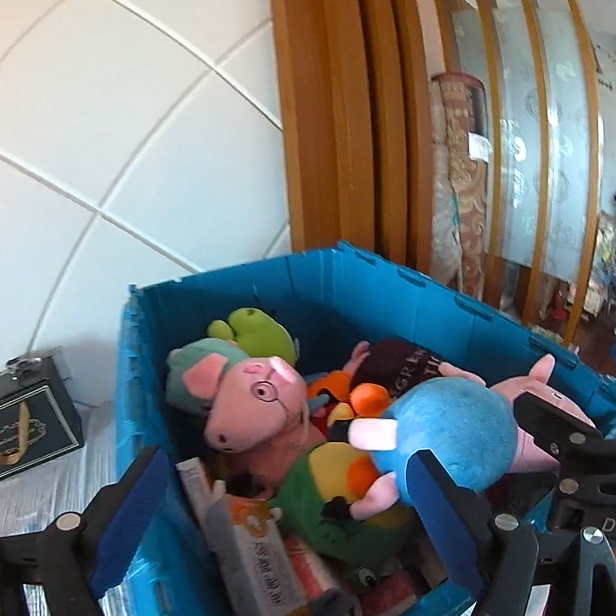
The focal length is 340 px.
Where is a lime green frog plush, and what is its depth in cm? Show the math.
Pixel: (252, 329)
Edge pixels: (228, 319), (297, 354)
Apparent span = √((297 - 228)² + (354 - 319)²) = 77 px
Physical span ≈ 11.9 cm
Depth = focal length × physical span / apparent span = 340 × 11.9 / 77 = 52.5 cm
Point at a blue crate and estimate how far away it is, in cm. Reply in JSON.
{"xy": [339, 296], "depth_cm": 65.1}
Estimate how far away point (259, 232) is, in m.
0.83
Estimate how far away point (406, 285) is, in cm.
46.9
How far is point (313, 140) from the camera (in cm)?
66.7
